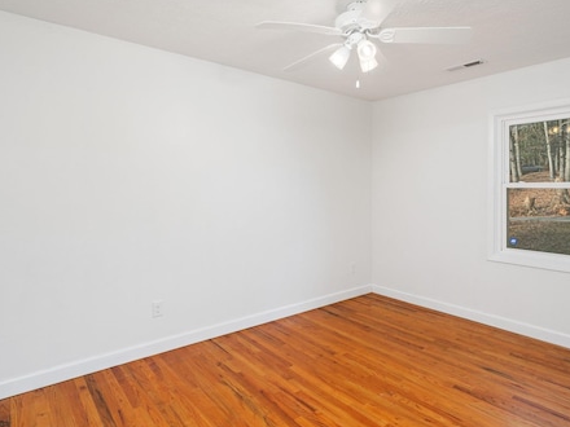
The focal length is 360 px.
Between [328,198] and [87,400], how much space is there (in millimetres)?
2752

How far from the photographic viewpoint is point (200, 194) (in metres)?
3.18

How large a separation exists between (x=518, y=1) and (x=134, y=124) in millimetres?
2758

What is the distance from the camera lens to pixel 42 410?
2.35 meters

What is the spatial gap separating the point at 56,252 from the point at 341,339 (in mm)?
2341

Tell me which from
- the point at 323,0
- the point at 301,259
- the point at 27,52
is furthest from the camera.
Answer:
the point at 301,259

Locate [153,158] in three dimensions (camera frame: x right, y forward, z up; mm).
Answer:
(-1053, 2908, 461)

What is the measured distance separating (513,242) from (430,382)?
1699 mm

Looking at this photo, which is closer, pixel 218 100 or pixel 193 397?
pixel 193 397

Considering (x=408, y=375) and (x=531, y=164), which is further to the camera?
(x=531, y=164)

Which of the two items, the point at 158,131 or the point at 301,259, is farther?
the point at 301,259

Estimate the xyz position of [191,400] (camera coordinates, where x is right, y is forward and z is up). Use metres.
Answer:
(-0.58, 2.42, -1.16)

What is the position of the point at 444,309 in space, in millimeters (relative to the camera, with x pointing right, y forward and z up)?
(1722, 3835, -1012)

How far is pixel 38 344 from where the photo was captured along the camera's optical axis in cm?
257

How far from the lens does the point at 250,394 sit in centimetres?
247

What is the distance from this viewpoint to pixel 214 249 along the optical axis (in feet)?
10.8

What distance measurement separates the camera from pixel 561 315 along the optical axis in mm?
3018

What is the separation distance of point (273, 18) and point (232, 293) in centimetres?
239

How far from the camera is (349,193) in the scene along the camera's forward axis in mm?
4278

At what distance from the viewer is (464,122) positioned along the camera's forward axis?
3520mm

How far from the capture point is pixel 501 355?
2.89m

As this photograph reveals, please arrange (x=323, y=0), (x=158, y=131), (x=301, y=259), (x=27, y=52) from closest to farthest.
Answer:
(x=323, y=0) → (x=27, y=52) → (x=158, y=131) → (x=301, y=259)

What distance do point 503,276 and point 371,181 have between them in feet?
5.91
